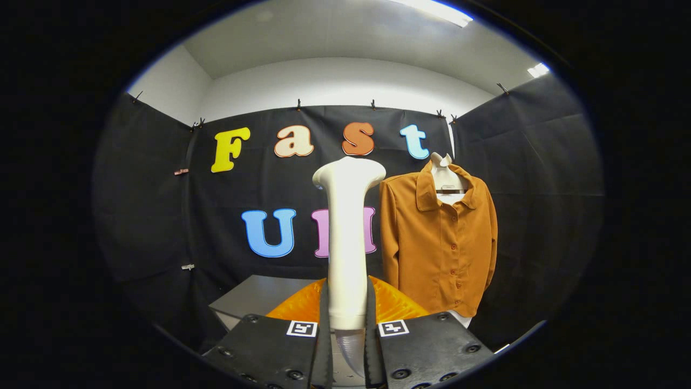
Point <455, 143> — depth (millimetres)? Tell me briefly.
Seen from the camera, point <455, 143> lies at a depth of 1195 mm.
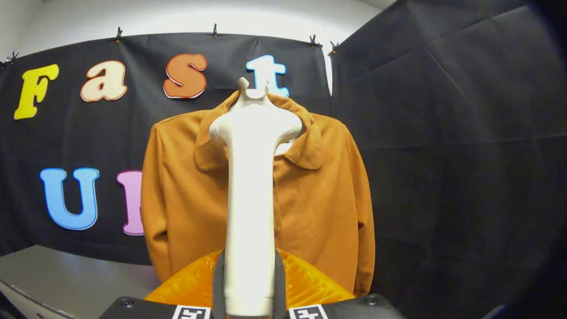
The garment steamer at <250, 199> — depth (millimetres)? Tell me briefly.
Seen from the camera, the garment steamer at <250, 199> lies at a depth of 134 mm.
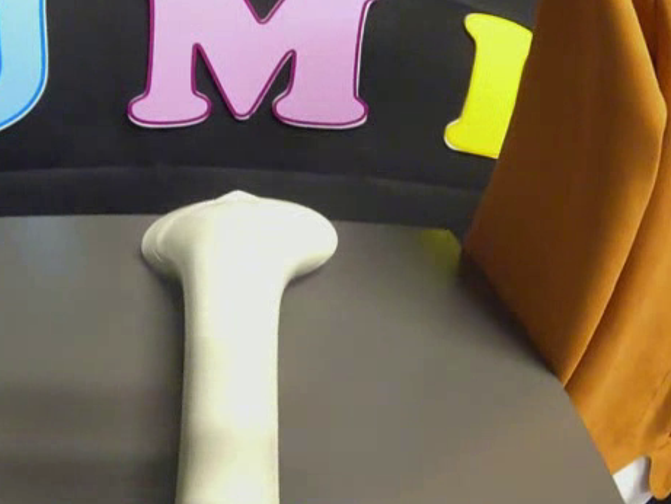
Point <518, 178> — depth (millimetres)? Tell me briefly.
Seen from the camera, point <518, 178> lies at a depth of 291 mm.
